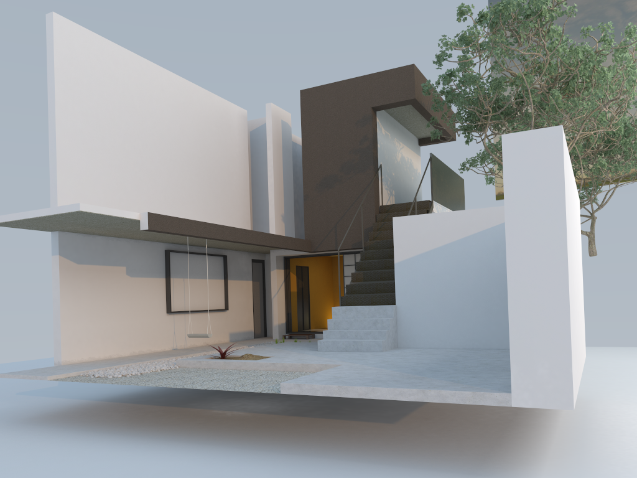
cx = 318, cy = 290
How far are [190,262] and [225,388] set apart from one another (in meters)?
6.00

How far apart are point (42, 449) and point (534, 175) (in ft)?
19.6

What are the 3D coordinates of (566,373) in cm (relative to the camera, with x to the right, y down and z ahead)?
(205, 68, 454)

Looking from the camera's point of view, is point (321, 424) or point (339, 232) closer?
point (321, 424)

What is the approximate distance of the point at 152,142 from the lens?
10.9 meters

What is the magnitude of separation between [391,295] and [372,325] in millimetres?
745

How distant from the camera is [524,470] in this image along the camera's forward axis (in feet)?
16.4

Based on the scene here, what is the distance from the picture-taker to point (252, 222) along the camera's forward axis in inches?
578

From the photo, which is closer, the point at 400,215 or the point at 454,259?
the point at 454,259

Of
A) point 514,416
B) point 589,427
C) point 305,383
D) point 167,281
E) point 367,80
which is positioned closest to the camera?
point 305,383

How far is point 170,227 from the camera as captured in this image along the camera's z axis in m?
8.50

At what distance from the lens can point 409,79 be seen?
11549 millimetres

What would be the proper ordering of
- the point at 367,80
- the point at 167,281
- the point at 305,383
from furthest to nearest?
the point at 367,80 → the point at 167,281 → the point at 305,383

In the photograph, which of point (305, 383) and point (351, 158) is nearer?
point (305, 383)

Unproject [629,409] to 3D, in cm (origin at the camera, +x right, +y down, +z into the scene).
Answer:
(422, 160, 745)

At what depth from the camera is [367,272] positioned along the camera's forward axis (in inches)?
410

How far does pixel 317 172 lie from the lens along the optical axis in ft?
41.1

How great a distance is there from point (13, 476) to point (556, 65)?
1019 cm

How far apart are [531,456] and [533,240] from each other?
7.30 feet

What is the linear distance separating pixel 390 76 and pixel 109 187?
623 centimetres

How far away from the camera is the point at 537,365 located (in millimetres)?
4643

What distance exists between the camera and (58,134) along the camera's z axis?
9036mm

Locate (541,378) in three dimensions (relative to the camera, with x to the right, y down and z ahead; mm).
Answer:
(1880, 734, 4630)
